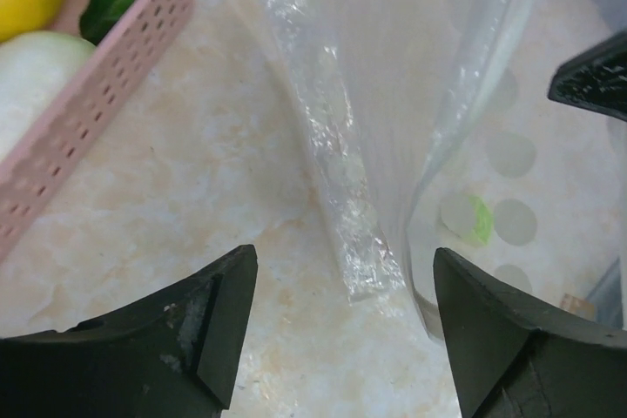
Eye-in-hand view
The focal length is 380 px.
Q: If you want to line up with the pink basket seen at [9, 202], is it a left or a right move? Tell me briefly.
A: For the pink basket, it's left.
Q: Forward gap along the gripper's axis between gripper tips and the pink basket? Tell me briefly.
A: 5.3 cm from the fingertips.
